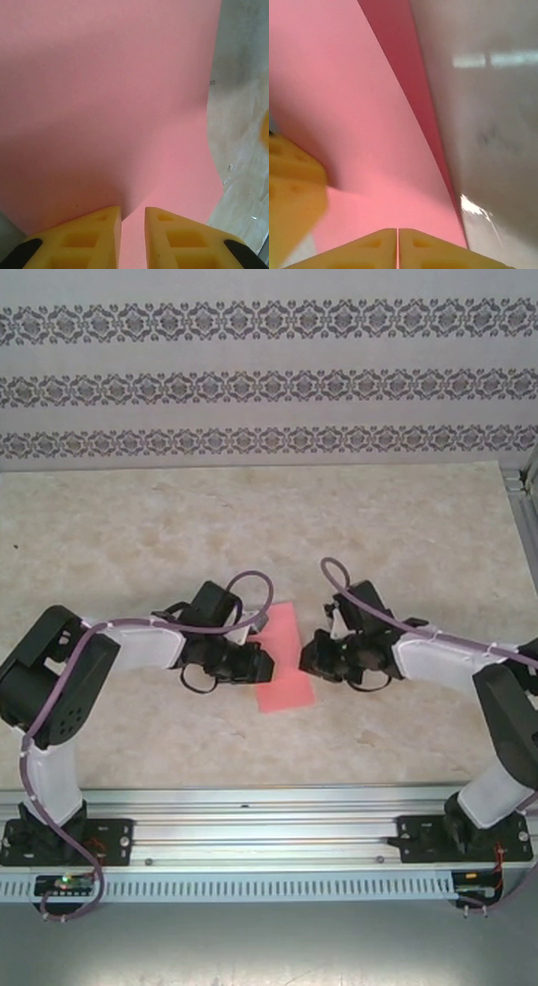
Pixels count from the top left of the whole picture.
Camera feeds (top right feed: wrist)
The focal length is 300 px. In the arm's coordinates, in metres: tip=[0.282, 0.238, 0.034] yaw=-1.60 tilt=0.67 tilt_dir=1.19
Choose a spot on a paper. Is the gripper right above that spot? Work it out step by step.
Paper: at (330, 83)
Going straight down, the gripper lands at: (436, 211)
Gap right in the image ≈ -0.047 m
Gap up in the image ≈ 0.047 m
Image right, in the arm's axes = (cos(yaw), sin(yaw)) = (cos(-1.60), sin(-1.60)) = (-0.029, -1.000)
Image up, in the arm's axes = (-sin(yaw), cos(yaw)) = (1.000, -0.029)
Move = gap right · image right + gap up · image up = -0.047 · (-0.029, -1.000) + 0.047 · (1.000, -0.029) = (0.048, 0.046) m
Target = tip + move = (0.282, 0.238) + (0.048, 0.046) = (0.330, 0.284) m
Length of the move = √(0.048² + 0.046²) = 0.066 m
Lined up (within 0.02 m)? 0.066 ≥ 0.02, so no
